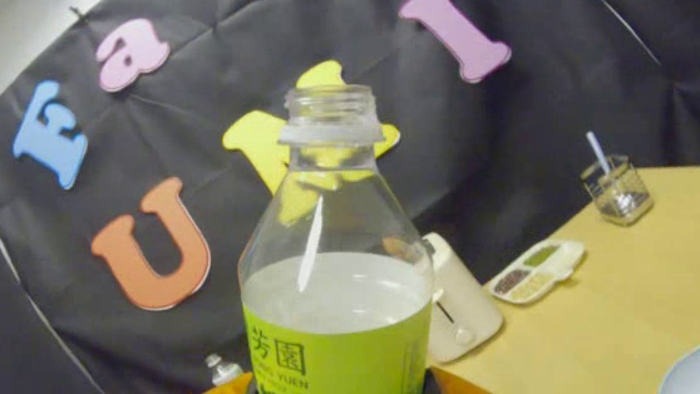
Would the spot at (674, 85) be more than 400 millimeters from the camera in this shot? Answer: yes
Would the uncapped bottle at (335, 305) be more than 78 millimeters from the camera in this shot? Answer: yes
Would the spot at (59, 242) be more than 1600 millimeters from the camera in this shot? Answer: no
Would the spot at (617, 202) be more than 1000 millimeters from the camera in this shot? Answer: no
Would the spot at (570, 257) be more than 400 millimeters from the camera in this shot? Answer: yes
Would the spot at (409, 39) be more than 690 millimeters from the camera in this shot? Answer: yes
